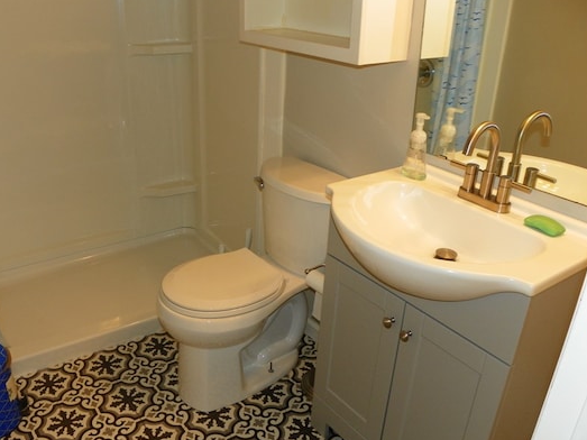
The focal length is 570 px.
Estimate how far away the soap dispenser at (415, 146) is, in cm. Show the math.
Edge pixels: (417, 112), (413, 179)
True span ≈ 19.2 cm
Span in pixels = √((417 - 413)² + (179 - 112)²) = 67 px
Distance from the camera = focal length · true span / span in pixels = 570 · 19.2 / 67 = 163.3 cm
